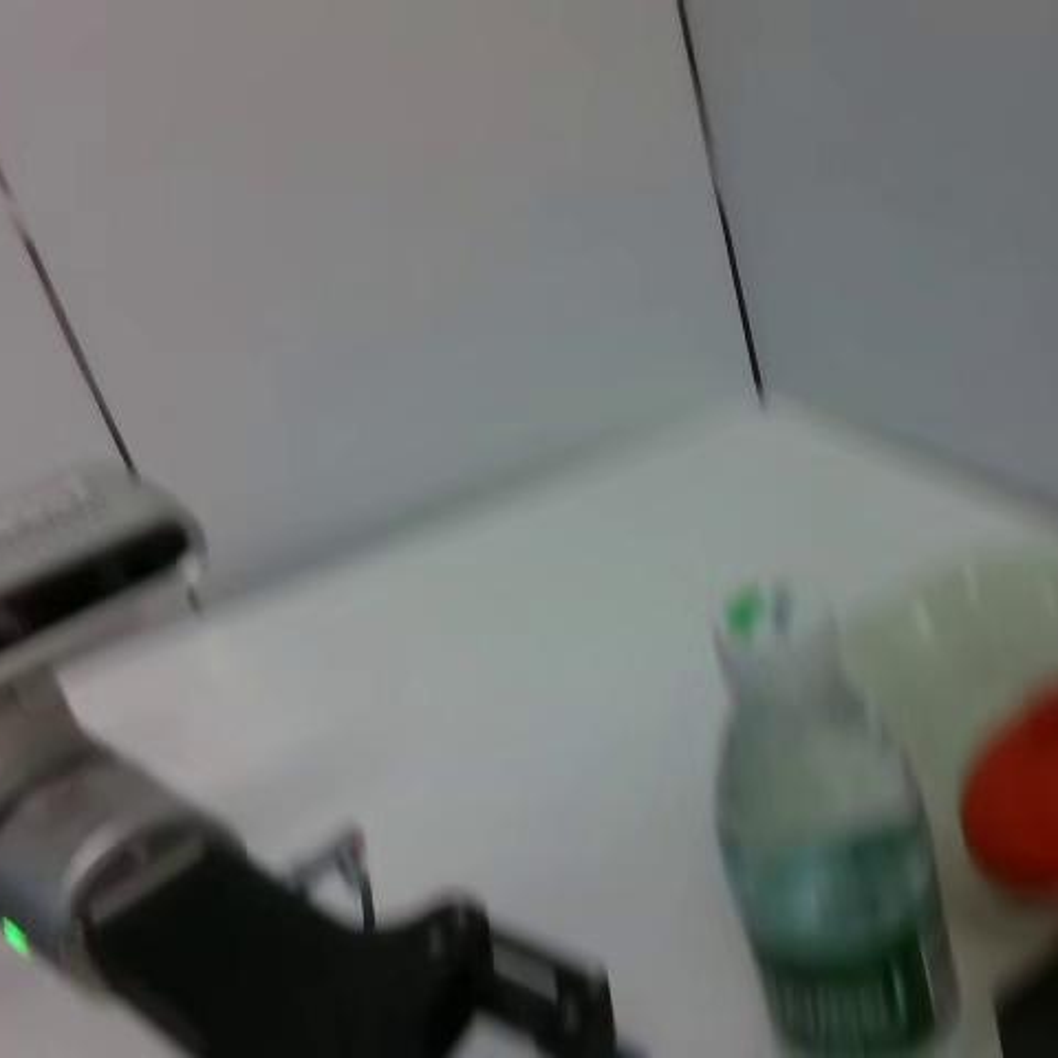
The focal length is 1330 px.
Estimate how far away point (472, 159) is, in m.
0.809
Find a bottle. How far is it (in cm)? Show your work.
Location: (825, 884)
Edges: (719, 844), (922, 803)
Size in the image = √((922 - 719)² + (844 - 803)²) = 207 px
True size ≈ 5.8 cm
Depth = focal length · true size / size in the image = 1330 · 5.8 / 207 = 37.3 cm
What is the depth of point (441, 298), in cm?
83.2
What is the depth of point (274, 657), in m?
0.755
